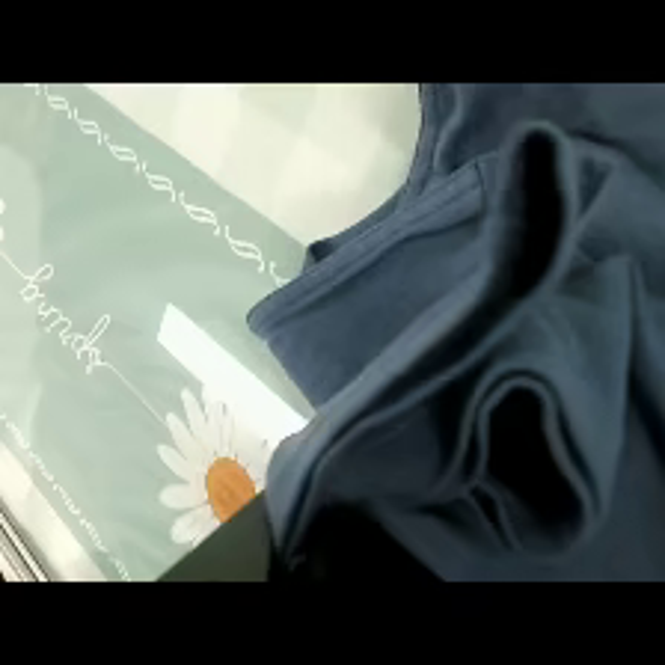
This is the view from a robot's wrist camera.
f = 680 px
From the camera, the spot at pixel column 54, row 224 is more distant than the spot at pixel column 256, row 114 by 127 millimetres.
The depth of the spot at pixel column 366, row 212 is 268 millimetres.
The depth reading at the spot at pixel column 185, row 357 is 364 millimetres.
